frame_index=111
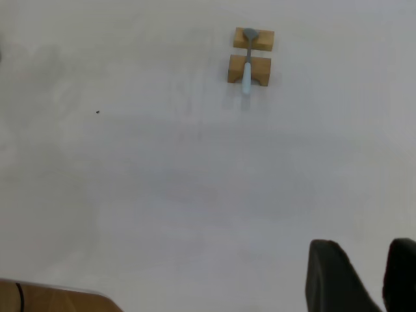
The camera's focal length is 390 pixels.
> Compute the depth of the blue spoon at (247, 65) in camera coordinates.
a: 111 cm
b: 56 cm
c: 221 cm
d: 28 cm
b
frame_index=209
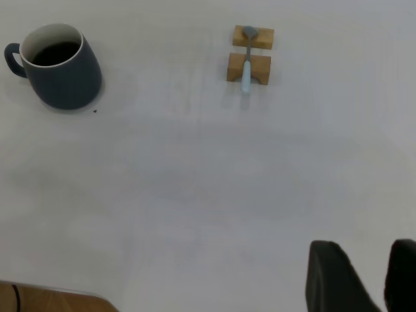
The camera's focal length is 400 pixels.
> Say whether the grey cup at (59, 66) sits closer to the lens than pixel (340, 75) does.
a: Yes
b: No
a
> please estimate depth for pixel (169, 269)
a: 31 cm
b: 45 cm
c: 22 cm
b
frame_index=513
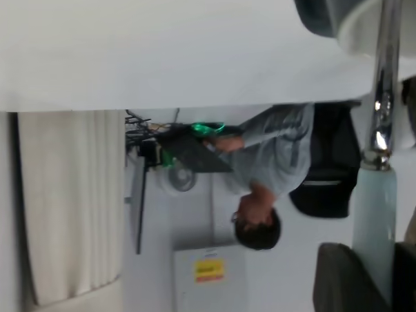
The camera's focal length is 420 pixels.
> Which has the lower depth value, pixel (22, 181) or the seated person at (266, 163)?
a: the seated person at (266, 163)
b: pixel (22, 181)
b
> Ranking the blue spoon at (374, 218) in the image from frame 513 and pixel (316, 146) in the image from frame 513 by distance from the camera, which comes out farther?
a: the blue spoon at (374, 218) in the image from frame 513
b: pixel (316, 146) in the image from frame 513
b
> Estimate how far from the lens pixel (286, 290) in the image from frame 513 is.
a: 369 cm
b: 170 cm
a
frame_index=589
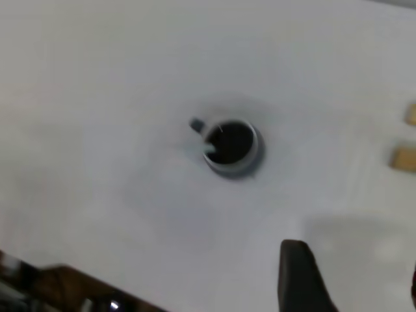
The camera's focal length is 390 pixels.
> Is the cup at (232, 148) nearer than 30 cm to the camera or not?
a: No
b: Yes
a
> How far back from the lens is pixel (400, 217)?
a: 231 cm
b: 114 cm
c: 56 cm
c
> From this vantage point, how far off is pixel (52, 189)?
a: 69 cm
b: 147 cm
a
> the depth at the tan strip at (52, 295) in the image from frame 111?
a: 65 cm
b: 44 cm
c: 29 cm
b
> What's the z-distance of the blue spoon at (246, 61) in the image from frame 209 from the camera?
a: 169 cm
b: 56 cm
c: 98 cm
b
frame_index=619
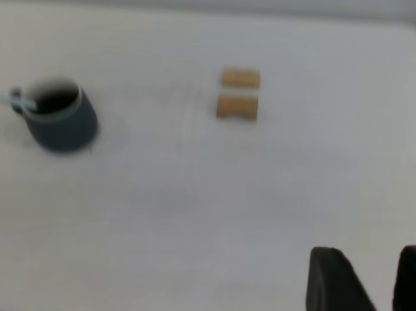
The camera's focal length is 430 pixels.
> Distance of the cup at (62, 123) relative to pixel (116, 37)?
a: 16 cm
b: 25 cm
b
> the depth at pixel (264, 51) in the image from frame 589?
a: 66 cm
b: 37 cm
a
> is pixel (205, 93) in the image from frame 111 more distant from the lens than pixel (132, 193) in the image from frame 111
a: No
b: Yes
b
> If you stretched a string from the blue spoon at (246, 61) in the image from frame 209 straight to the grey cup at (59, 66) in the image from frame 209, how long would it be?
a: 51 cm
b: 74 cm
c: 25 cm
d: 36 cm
c
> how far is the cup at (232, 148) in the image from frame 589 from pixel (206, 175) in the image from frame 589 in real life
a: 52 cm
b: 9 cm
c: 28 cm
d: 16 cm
b
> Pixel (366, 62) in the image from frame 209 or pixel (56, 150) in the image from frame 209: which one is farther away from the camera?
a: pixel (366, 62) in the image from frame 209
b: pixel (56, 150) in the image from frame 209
a
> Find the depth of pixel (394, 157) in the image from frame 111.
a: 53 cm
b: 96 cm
a
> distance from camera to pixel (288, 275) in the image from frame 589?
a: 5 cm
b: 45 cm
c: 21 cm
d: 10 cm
d
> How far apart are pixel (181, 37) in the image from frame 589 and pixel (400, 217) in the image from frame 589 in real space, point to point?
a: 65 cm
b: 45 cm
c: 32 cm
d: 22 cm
b
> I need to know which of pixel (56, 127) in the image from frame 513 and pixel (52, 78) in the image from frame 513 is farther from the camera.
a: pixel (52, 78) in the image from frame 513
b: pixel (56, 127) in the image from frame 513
b
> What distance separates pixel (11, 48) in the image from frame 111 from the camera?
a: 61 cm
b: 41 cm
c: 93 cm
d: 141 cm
a
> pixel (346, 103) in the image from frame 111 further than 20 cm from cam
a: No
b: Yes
b
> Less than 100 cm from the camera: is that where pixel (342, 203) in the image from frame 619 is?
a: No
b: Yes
b
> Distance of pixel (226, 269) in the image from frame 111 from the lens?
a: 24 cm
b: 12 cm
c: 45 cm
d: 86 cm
c
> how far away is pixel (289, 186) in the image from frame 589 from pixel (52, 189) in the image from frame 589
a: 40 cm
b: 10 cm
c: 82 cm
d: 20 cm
a
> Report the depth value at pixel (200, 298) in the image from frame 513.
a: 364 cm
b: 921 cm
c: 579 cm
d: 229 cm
a
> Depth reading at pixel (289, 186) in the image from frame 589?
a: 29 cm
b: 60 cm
b
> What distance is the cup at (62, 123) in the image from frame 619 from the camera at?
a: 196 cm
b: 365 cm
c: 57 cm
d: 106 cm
c
